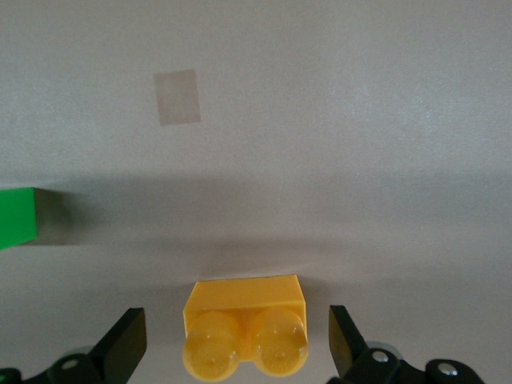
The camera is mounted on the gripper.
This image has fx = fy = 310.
Say the move that gets the fingers lined up with the yellow block at (245,326). In mm, please. Positive means right and up.
=> [+4, -4]
What depth would a depth sensor at the camera report for the yellow block at (245,326)? In mm, please.
=> 157
